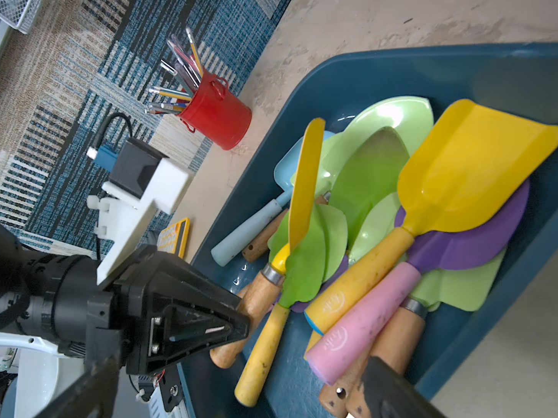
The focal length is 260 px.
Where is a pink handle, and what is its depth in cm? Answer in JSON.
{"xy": [351, 335], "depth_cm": 18.6}
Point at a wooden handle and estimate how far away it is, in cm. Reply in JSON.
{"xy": [261, 293], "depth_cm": 20.3}
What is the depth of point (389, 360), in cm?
18.3
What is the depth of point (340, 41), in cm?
38.1
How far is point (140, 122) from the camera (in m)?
0.58
